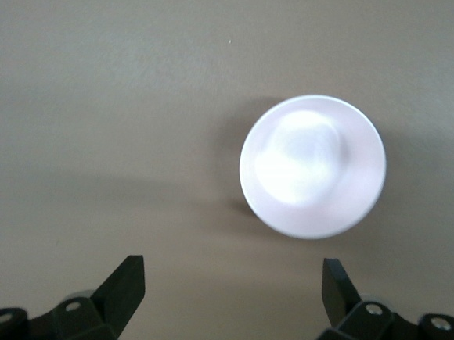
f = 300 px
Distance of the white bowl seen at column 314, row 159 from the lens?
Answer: 292 mm
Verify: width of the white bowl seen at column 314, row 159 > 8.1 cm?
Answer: yep
